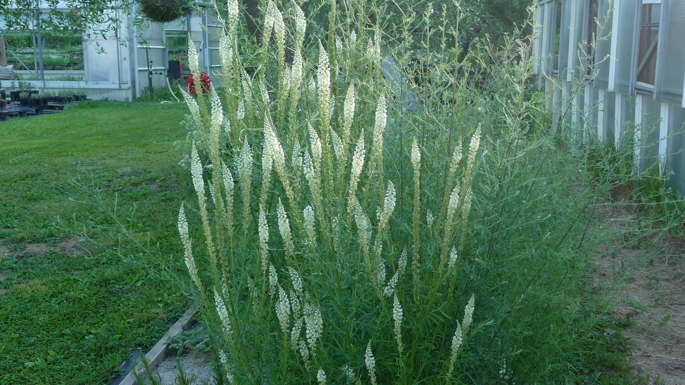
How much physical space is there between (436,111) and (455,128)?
18.7 inches

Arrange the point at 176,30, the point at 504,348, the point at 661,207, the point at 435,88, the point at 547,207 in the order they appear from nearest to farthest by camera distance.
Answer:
1. the point at 504,348
2. the point at 547,207
3. the point at 435,88
4. the point at 661,207
5. the point at 176,30

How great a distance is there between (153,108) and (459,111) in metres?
15.8

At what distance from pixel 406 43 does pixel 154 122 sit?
1235 centimetres

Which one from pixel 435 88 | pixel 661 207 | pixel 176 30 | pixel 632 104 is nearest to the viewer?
pixel 435 88

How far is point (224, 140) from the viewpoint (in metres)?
4.31

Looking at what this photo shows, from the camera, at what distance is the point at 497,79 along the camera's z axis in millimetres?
4033

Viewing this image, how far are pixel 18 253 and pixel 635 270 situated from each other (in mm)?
5265

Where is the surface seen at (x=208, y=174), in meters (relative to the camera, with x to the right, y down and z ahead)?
(-1.16, -0.16, 5.98)

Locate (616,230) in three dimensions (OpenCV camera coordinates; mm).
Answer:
(1458, 199, 3692)

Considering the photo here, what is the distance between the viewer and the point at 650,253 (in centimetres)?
548

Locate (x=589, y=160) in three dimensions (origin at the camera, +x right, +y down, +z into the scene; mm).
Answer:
(2123, -278, 5941)

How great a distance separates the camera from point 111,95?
20.0 m

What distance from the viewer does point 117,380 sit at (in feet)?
13.4

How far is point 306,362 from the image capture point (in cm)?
240

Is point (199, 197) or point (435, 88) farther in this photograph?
point (435, 88)

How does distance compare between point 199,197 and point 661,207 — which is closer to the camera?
point 199,197

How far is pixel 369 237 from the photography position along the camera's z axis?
253 centimetres

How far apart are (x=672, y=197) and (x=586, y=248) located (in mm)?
3818

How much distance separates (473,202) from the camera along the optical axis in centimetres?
305

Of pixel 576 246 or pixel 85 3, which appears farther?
pixel 85 3

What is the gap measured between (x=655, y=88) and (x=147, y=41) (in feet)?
55.7

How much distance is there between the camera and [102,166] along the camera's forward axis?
33.4 ft
